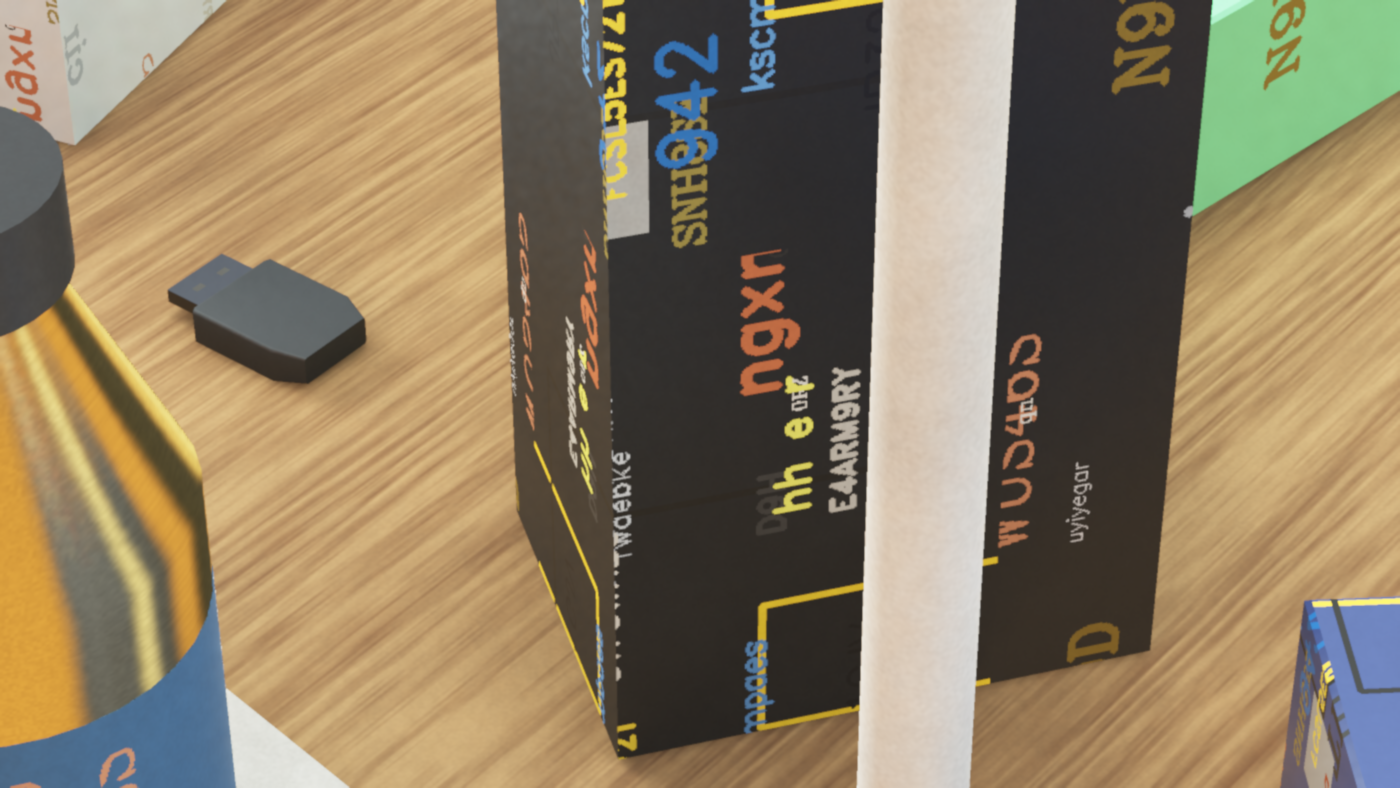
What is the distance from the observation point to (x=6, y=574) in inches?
16.12

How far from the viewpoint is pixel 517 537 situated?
61.2 cm

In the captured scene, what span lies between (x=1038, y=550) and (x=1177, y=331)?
4.3 centimetres

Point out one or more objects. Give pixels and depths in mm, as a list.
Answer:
- plug (270, 318): 648 mm

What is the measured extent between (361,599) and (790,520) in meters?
0.086

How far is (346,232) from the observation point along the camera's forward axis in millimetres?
682

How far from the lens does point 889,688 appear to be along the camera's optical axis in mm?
415

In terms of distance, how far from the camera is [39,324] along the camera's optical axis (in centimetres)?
40.8

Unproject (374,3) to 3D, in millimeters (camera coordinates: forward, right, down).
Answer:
(745, -66, -79)

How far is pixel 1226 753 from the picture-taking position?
0.571 m

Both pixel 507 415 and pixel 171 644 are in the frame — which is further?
pixel 507 415

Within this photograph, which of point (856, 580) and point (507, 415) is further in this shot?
point (507, 415)

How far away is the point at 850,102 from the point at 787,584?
0.085m

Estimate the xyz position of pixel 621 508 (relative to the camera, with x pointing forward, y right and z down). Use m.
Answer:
(0.539, -0.011, 0.017)

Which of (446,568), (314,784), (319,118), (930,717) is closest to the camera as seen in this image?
(930,717)

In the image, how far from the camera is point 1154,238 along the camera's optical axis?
0.538 m

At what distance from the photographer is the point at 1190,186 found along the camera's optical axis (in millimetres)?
534
